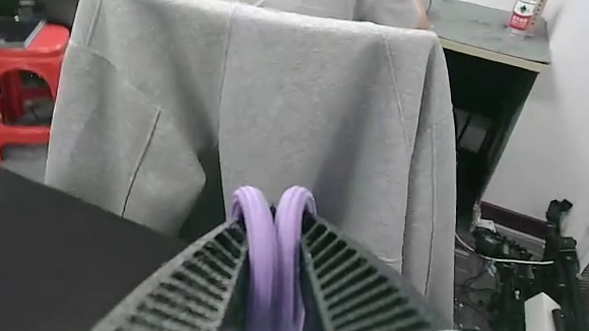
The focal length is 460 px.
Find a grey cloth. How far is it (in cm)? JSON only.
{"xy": [178, 79], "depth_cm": 59.6}
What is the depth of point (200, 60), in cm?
58.5
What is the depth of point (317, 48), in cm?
57.4
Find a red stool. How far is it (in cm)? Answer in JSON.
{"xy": [41, 58], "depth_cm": 153.4}
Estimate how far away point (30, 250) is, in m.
0.453
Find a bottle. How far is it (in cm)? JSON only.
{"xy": [528, 0], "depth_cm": 155.5}
